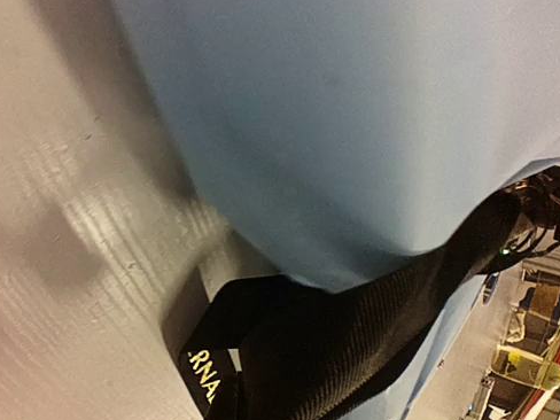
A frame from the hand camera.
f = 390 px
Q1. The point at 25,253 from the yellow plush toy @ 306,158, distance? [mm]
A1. can't see any yellow plush toy

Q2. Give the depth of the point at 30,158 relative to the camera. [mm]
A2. 95 mm

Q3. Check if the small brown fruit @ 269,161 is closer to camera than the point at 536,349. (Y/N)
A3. not in this picture

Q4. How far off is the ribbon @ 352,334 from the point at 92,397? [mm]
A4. 99 mm

